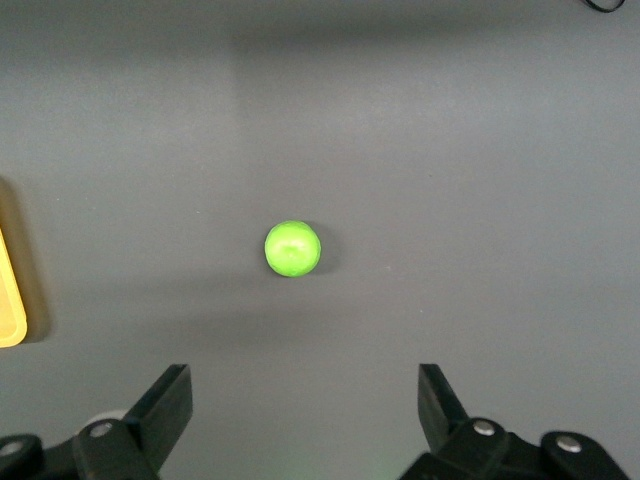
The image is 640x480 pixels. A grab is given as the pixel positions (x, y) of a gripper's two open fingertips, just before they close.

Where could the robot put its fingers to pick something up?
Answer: [[261, 236], [323, 260]]

